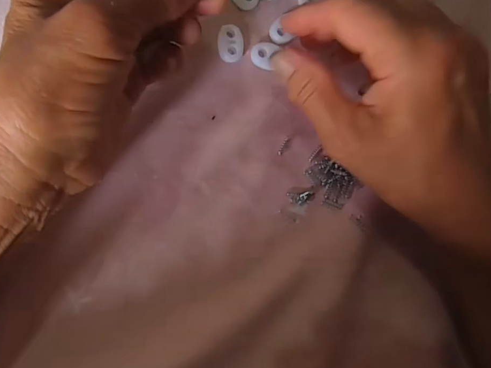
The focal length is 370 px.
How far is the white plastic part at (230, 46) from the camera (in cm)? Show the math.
Edges: (230, 24), (230, 63)
Real size: about 2.3 cm
Apparent size = 63 - 24 = 39 px
Depth = focal length * real size / apparent size = 370 * 2.3 / 39 = 21.8 cm
